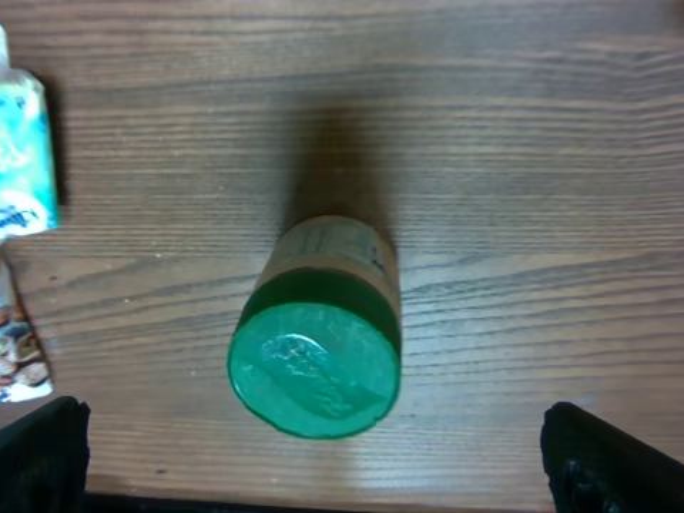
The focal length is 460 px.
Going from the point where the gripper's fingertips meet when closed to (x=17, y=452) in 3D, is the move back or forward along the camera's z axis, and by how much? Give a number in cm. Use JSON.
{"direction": "back", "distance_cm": 2.2}

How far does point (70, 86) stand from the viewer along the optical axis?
0.212 meters

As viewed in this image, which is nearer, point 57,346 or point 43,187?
point 43,187

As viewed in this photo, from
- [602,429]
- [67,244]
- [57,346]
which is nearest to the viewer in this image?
[602,429]

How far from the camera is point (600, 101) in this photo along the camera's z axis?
0.198m

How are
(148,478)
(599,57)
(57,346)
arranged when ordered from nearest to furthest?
1. (599,57)
2. (57,346)
3. (148,478)

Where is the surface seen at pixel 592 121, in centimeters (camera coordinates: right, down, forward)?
(10.8, -5.8, 20.2)

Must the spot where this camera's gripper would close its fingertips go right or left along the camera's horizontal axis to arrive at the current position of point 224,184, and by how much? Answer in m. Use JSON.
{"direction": "left", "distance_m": 0.055}

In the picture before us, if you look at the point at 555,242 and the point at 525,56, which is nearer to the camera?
the point at 525,56

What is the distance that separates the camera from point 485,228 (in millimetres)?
227

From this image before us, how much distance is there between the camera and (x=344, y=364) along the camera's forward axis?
16.6cm

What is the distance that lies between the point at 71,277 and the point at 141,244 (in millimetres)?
53

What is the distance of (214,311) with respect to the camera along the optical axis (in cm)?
26.2

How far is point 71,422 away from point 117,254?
0.595ft

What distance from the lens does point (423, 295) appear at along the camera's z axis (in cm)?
24.6

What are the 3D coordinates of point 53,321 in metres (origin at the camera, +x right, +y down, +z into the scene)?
(-0.178, 0.040, 0.277)

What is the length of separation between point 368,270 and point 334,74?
0.290 feet

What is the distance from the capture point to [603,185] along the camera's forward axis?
213mm

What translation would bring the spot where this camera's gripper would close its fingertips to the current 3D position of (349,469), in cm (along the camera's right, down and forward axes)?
(0.8, 10.8, 21.5)

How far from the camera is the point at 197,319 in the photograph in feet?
0.873

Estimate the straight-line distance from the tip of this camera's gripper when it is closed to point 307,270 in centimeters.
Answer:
8.3

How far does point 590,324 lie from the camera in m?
0.246

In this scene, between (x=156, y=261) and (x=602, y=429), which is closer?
(x=602, y=429)

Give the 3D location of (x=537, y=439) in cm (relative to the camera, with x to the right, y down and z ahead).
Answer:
(11.9, 11.1, 28.3)

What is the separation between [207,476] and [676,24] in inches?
14.42

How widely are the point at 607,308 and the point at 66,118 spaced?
0.287 metres

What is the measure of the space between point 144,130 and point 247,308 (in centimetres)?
11.0
